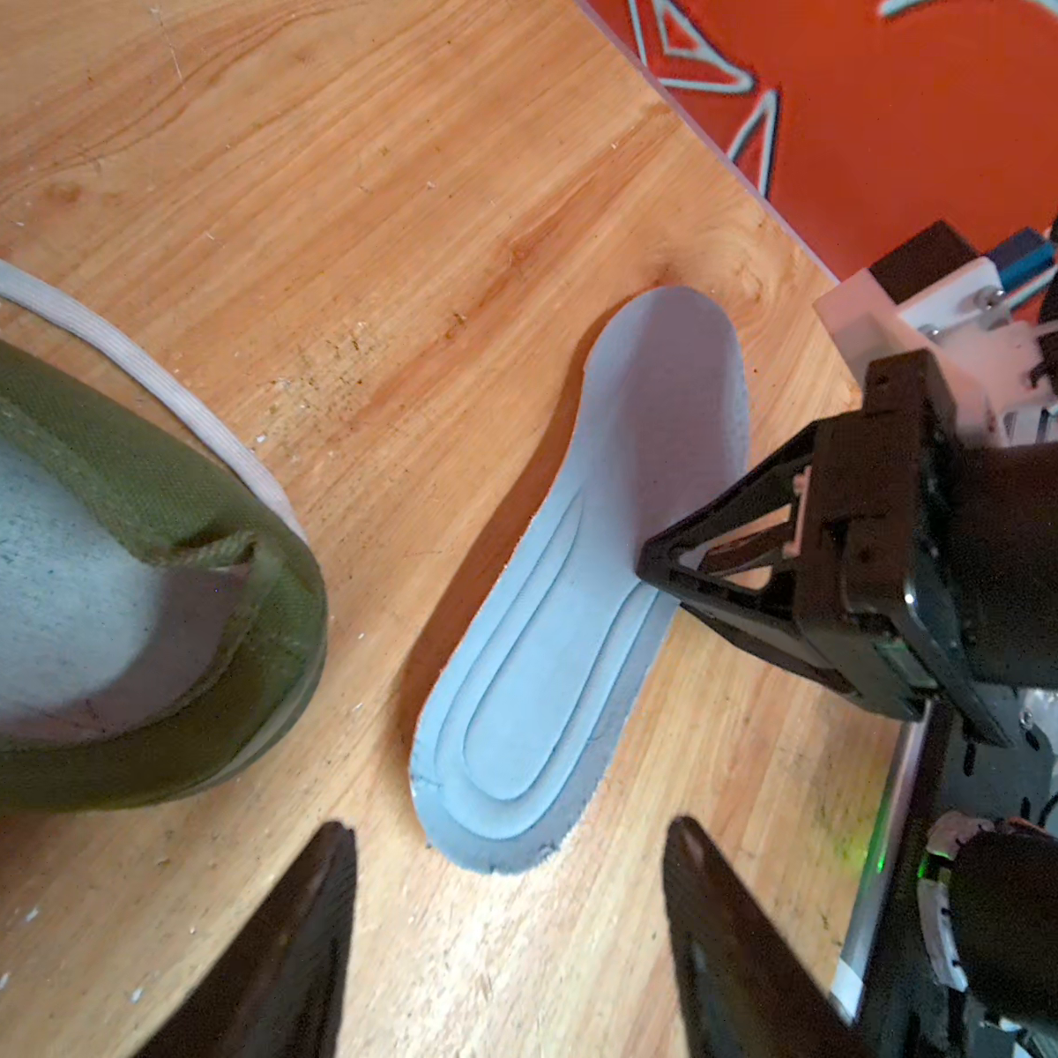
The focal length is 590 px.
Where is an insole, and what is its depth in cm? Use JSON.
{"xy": [528, 703], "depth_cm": 20.3}
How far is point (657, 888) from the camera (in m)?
0.206
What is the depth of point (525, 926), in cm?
18.6
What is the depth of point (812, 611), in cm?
14.7
